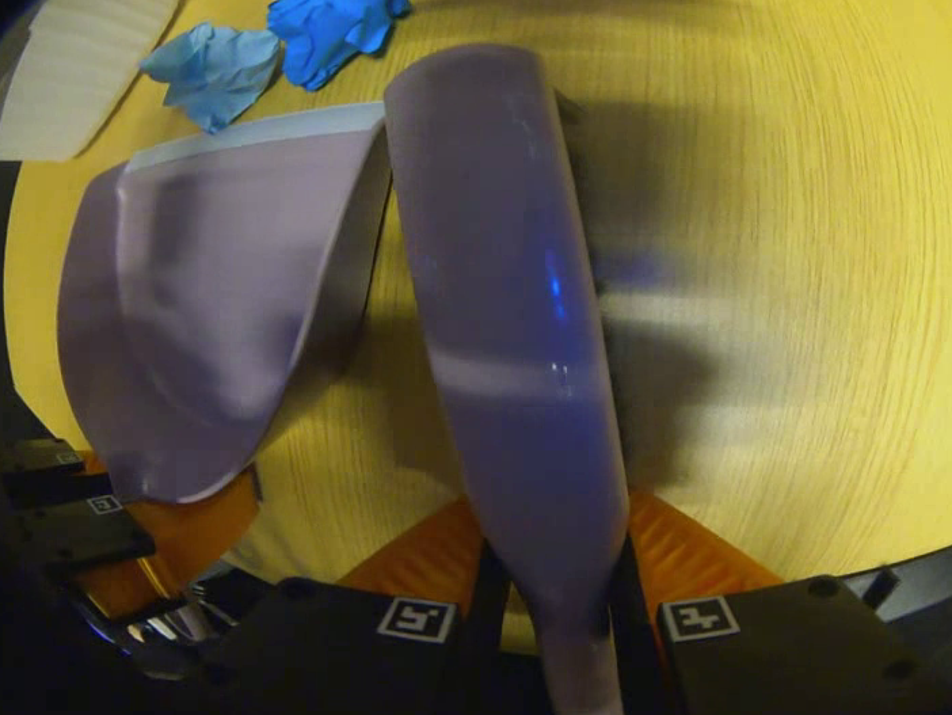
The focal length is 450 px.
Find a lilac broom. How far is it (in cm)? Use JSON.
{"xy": [511, 296], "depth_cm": 7.9}
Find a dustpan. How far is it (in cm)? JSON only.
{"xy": [206, 282], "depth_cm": 15.0}
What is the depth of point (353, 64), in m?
0.12
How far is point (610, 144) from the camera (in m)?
0.11
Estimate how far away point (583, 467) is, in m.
0.09
